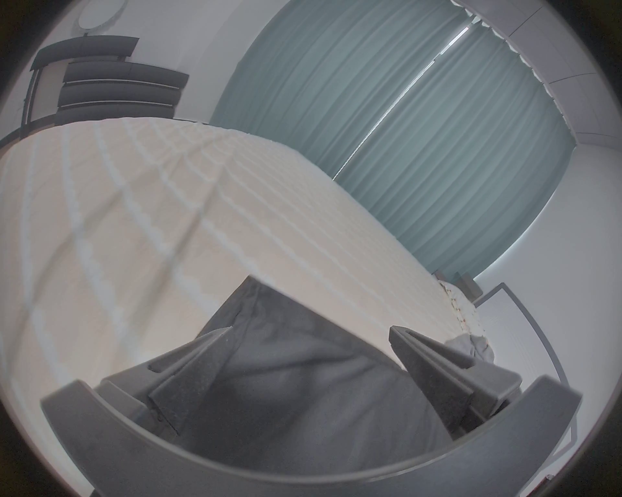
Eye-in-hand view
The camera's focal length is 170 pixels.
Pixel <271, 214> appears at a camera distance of 32.4 cm.
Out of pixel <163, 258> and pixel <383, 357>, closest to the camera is pixel <163, 258>.
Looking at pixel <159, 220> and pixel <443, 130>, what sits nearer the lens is pixel <159, 220>.
